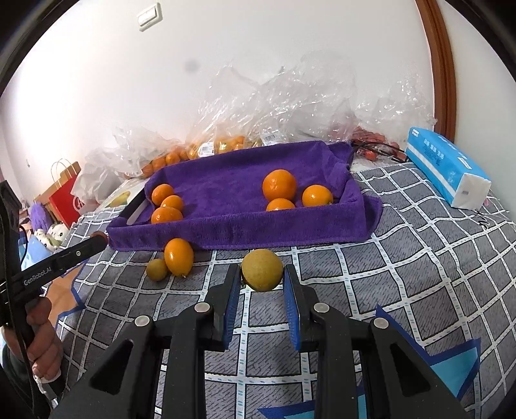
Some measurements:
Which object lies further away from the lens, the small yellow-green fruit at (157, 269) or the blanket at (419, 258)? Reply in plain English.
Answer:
Between the small yellow-green fruit at (157, 269) and the blanket at (419, 258), the more distant from the lens is the small yellow-green fruit.
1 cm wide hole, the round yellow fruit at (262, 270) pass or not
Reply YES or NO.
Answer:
NO
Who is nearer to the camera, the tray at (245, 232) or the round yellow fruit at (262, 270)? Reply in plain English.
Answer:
Comparing how far the tray at (245, 232) and the round yellow fruit at (262, 270) are from the camera, the nearer is the round yellow fruit.
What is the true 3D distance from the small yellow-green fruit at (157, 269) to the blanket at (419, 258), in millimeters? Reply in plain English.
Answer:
The distance from the small yellow-green fruit at (157, 269) to the blanket at (419, 258) is 252 mm.
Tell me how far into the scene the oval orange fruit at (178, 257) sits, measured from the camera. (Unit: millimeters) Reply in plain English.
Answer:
In this image, the depth of the oval orange fruit at (178, 257) is roughly 177 mm.
